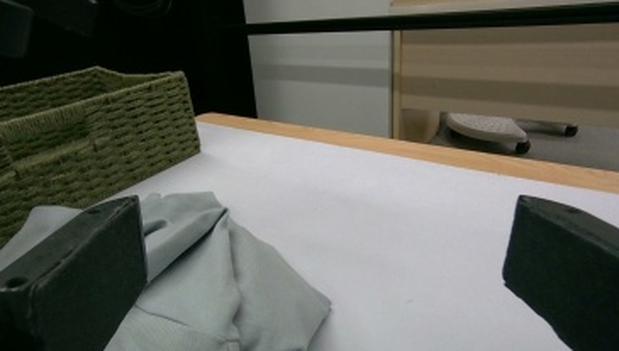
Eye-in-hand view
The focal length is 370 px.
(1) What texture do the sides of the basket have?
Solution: A woven texture
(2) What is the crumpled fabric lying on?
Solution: A table with a white surface
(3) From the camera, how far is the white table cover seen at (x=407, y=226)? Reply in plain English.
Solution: Roughly 13 inches.
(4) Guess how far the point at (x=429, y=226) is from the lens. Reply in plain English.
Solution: Maybe 13 inches.
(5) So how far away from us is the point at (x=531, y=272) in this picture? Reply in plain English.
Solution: It's 3 inches away.
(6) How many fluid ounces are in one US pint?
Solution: 16 fluid ounces
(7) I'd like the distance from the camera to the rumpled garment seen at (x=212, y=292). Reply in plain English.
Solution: 7 inches or so.
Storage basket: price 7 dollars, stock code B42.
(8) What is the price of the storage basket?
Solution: 7 dollars
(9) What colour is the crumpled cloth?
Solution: The crumpled cloth is light grey.
